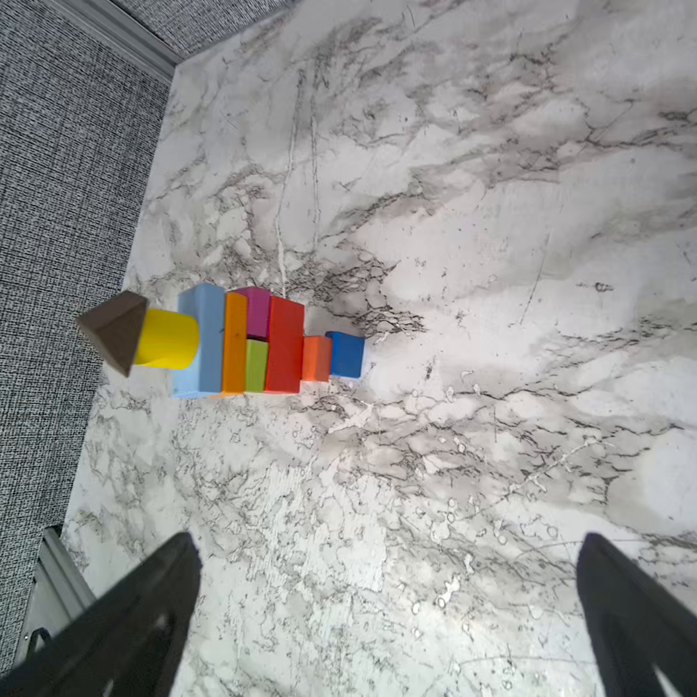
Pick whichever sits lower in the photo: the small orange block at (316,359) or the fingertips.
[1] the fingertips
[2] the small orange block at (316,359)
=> [1] the fingertips
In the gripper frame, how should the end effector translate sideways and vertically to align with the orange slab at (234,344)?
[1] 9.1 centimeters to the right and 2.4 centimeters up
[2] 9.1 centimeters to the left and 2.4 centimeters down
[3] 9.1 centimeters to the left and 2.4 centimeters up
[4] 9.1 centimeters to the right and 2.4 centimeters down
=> [2] 9.1 centimeters to the left and 2.4 centimeters down
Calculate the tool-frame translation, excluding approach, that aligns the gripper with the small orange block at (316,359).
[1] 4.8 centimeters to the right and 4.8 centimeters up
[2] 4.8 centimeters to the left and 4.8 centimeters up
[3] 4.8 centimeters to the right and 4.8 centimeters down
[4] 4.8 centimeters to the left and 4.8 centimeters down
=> [4] 4.8 centimeters to the left and 4.8 centimeters down
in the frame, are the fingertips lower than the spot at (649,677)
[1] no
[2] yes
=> [1] no
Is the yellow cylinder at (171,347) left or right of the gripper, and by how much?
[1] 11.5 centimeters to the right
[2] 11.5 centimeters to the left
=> [2] 11.5 centimeters to the left
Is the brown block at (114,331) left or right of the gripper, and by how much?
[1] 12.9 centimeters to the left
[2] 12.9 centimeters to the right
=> [1] 12.9 centimeters to the left
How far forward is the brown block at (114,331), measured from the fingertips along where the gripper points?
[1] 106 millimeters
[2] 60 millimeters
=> [1] 106 millimeters
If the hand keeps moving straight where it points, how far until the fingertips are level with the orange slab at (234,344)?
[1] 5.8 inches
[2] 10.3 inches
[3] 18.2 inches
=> [1] 5.8 inches
